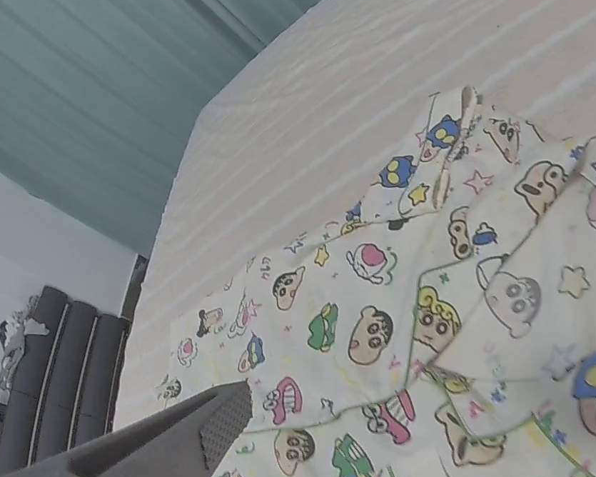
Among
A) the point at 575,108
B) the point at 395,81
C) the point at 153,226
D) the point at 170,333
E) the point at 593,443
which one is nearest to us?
the point at 593,443

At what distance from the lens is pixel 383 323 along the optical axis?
29.8 cm

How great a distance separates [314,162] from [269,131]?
0.249m

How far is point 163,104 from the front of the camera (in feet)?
5.903

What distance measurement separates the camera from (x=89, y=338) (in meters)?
2.061

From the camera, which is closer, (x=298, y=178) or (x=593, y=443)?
(x=593, y=443)

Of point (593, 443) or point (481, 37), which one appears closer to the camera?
point (593, 443)

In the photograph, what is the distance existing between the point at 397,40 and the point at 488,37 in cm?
19.9

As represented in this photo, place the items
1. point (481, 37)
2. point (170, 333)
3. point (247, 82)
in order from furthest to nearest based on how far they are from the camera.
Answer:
point (247, 82) → point (170, 333) → point (481, 37)

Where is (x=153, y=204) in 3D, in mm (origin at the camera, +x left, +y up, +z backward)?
(905, 196, -2343)

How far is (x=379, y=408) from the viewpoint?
10.32 inches

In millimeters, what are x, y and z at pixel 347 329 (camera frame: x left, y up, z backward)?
(-42, -81, -327)

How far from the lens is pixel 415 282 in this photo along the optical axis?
28.9 centimetres

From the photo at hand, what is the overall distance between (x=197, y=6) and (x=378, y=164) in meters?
1.443

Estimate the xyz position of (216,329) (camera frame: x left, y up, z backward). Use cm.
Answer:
(11.1, -12.1, -50.8)

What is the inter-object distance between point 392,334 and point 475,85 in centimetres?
28.0

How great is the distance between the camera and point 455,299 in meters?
0.253

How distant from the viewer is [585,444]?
0.454ft

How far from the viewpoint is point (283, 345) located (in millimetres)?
383

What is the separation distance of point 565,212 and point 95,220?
2.669 meters

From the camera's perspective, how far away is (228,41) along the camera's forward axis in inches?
60.78

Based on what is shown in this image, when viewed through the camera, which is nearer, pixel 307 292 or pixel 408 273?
pixel 408 273

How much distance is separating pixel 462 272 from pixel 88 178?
236.4 cm
